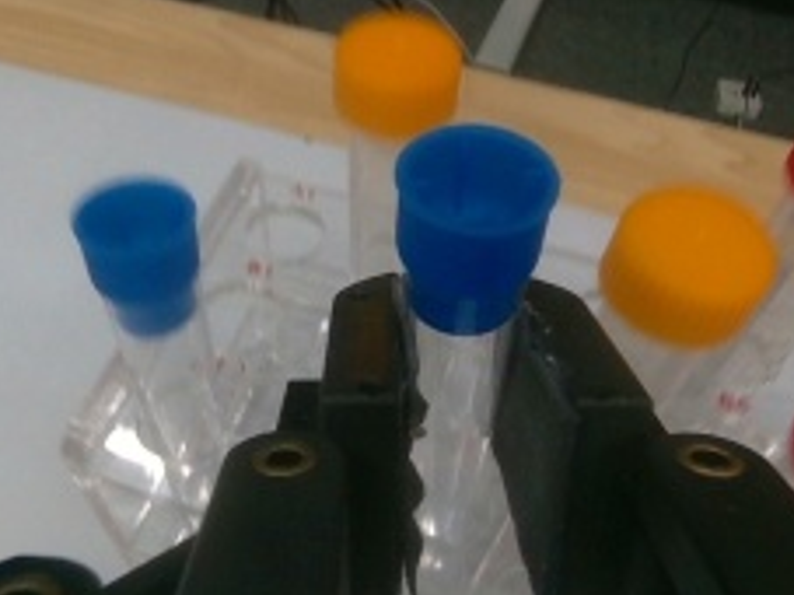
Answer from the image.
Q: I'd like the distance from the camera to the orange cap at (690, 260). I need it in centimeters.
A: Close to 9.8cm.
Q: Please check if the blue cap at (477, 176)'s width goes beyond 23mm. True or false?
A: false
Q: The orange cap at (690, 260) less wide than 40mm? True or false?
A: true
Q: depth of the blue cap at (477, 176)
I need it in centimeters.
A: 6.8cm from the camera.
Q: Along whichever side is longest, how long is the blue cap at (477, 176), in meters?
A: Roughly 0.019m.
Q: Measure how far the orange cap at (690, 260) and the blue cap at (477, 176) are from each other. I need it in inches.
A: I'd say 1.7in.
